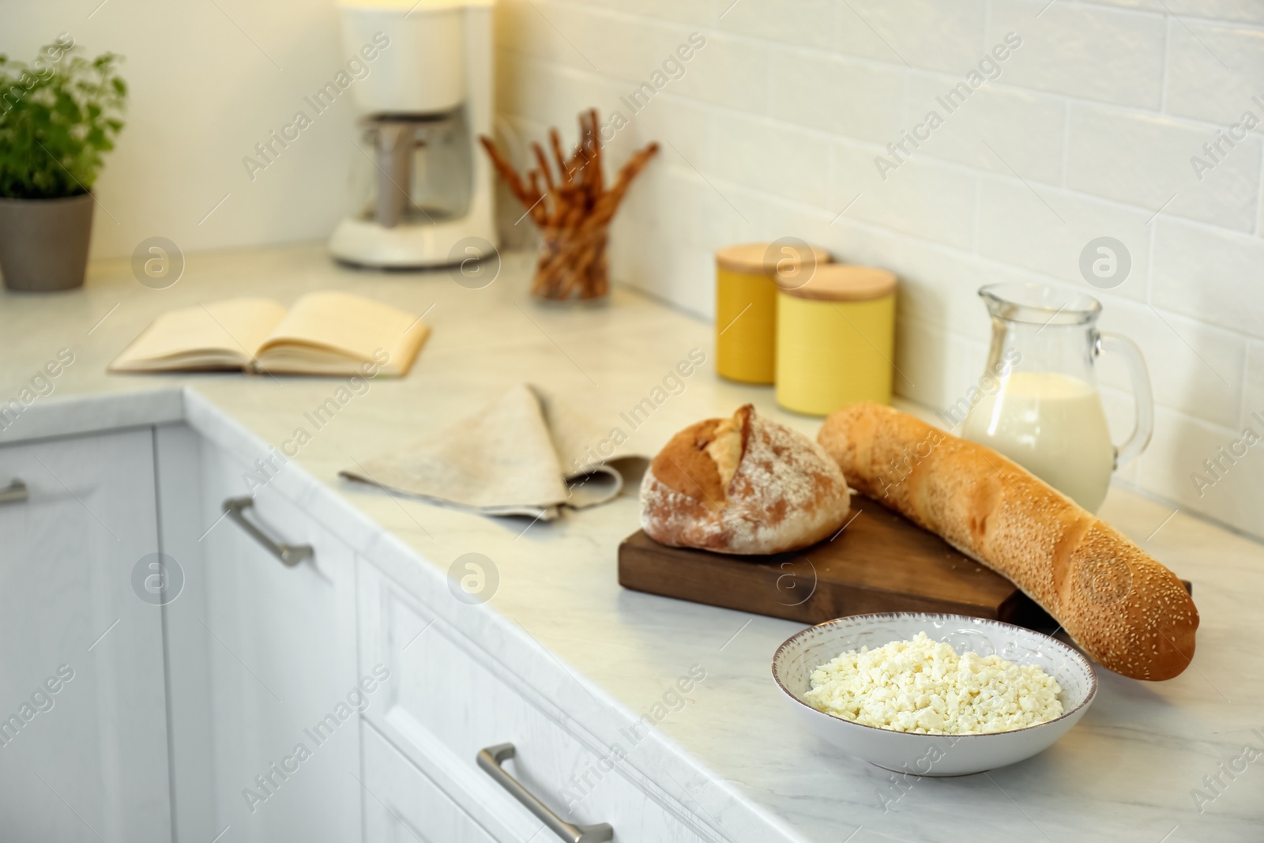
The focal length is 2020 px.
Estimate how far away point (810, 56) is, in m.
1.927
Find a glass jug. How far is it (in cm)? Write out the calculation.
Pixel: (1053, 391)
Edge pixels: (1015, 282), (1096, 509)
Span in the image = √((1096 - 1015)² + (509 - 282)²) = 241 px
Physical span ≈ 18.0 cm
Distance = focal length × physical span / span in the image = 2020 × 18.0 / 241 = 150.9 cm
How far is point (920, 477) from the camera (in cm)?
147.7
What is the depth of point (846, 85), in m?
1.887
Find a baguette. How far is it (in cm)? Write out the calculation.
Pixel: (1021, 536)
Edge pixels: (832, 415), (1192, 650)
Span in the image = √((1192 - 832)² + (650 - 415)²) = 430 px
Physical span ≈ 29.2 cm
Distance = focal length × physical span / span in the image = 2020 × 29.2 / 430 = 137.2 cm
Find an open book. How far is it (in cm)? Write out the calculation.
Pixel: (280, 337)
Edge pixels: (115, 358), (429, 333)
Span in the image = √((429 - 115)² + (358 - 333)²) = 315 px
Physical span ≈ 30.8 cm
Distance = focal length × physical span / span in the image = 2020 × 30.8 / 315 = 197.5 cm
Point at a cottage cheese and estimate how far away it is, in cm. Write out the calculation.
Pixel: (933, 690)
Edge pixels: (812, 683), (1057, 698)
Span in the image = √((1057 - 812)² + (698 - 683)²) = 245 px
Physical span ≈ 14.9 cm
Distance = focal length × physical span / span in the image = 2020 × 14.9 / 245 = 122.8 cm
